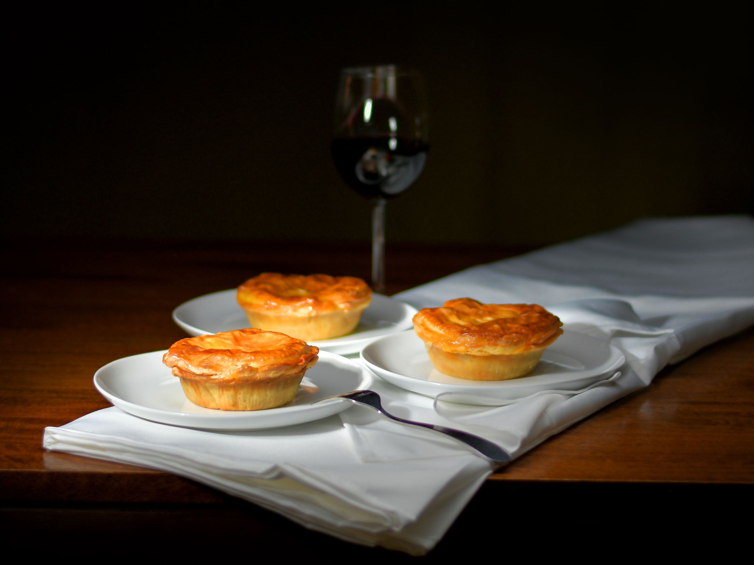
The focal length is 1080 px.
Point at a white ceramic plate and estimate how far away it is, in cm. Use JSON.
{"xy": [174, 407], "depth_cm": 69.6}
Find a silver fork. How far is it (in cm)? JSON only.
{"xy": [442, 429], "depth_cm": 66.0}
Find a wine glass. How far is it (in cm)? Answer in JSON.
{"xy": [380, 139], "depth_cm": 105.0}
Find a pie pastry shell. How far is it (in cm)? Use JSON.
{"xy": [240, 367], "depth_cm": 67.6}
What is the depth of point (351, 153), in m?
1.057
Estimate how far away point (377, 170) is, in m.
1.056
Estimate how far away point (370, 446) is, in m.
0.657
